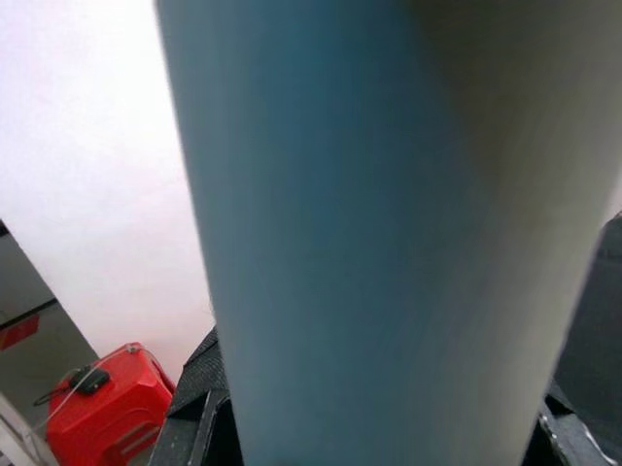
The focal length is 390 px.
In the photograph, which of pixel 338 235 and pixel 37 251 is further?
pixel 37 251

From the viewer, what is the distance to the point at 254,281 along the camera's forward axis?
0.051 m

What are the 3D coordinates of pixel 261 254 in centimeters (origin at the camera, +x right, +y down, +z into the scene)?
(-0.6, 0.3, 4.9)

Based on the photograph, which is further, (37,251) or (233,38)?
(37,251)

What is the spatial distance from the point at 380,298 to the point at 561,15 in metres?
0.035

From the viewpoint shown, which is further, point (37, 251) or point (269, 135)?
point (37, 251)

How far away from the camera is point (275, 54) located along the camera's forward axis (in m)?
0.041

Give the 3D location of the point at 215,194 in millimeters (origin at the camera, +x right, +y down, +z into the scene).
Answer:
(-12, -4, 50)

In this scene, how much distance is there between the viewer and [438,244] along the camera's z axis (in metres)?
0.044

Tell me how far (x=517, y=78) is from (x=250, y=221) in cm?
3.3

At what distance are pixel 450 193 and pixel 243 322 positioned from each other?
0.107 ft

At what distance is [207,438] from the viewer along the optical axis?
0.201 feet

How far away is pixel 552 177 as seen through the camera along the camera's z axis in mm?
43

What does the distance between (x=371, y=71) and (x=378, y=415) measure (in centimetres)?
4.5

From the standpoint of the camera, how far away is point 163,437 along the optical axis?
64 mm

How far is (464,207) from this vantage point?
0.043 metres

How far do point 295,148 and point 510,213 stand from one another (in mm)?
25

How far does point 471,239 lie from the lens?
1.74 inches

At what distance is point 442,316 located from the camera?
0.048 metres

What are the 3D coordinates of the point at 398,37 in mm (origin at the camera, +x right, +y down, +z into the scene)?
(9, -19, 38)
